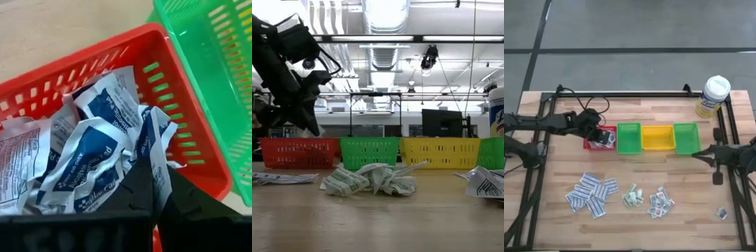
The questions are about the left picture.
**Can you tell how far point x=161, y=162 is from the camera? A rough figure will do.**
88 mm

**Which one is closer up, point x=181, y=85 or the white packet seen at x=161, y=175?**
The white packet seen at x=161, y=175

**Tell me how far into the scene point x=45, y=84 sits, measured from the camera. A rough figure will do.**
108 mm

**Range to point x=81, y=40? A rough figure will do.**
166 mm

